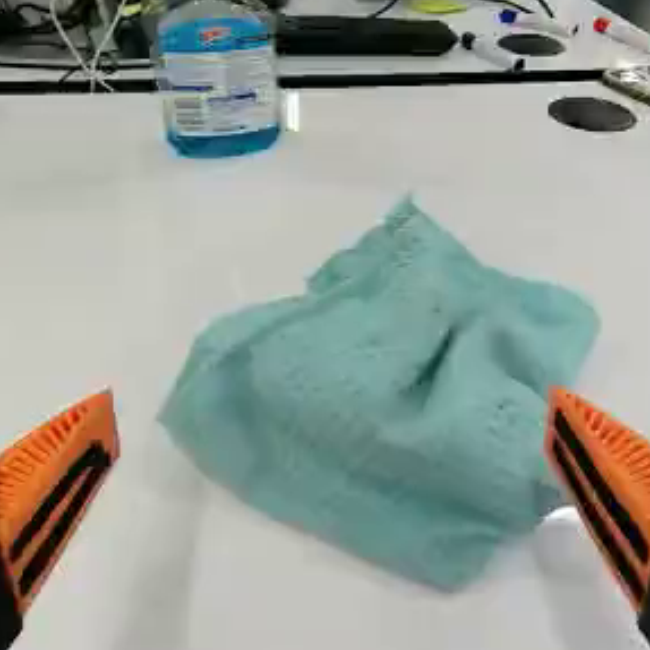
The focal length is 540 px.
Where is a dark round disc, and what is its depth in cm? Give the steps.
Position in the image: (592, 116)
Edge pixels: (548, 109), (638, 120)
Span in the image = √((638 − 548)² + (120 − 109)²) = 91 px
Physical span ≈ 9.2 cm
Distance = focal length × physical span / span in the image = 540 × 9.2 / 91 = 54.6 cm
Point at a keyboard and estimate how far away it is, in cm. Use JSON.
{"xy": [361, 37], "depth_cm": 70.1}
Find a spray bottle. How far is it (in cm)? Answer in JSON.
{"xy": [216, 16], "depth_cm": 44.1}
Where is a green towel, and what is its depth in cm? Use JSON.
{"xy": [386, 379], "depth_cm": 24.4}
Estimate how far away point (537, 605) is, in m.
0.212
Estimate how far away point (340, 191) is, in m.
0.463
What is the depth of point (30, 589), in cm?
13.1
